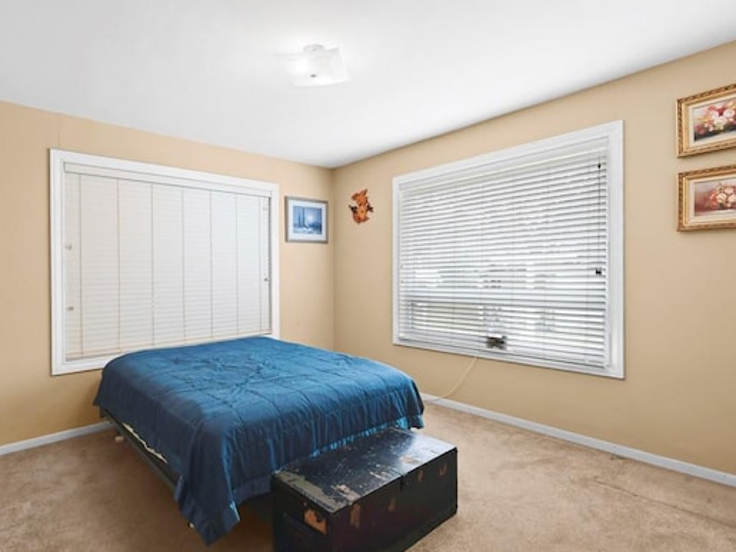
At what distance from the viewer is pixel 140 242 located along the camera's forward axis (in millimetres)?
3488

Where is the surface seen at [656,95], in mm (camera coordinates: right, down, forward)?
(1760, -1103, 2748)

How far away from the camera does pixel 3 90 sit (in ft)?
8.83

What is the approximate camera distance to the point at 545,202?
128 inches

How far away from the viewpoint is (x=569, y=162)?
10.3 feet

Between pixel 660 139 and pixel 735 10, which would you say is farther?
pixel 660 139

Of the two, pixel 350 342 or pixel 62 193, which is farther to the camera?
pixel 350 342

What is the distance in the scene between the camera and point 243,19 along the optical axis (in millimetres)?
2080

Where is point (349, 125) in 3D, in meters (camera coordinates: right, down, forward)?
(-0.16, -1.24, 3.55)

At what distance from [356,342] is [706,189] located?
10.6ft

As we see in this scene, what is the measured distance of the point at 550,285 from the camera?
321cm

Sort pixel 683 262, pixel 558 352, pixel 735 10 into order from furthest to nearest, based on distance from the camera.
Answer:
pixel 558 352 > pixel 683 262 > pixel 735 10

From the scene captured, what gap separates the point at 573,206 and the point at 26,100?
388cm

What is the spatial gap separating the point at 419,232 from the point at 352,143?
105cm

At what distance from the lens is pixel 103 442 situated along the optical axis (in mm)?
2984

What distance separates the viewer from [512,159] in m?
3.40

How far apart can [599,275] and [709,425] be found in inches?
41.3

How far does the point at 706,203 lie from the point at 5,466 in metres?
4.57

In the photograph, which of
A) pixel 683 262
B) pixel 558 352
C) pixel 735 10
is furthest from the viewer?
pixel 558 352

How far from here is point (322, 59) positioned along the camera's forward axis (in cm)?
230

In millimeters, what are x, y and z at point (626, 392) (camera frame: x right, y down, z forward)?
(1677, 762, 2853)

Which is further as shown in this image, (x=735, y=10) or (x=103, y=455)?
(x=103, y=455)

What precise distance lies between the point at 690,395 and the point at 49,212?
14.5 ft
